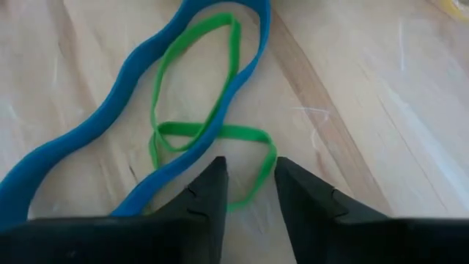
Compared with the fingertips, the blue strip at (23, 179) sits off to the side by 10cm left.
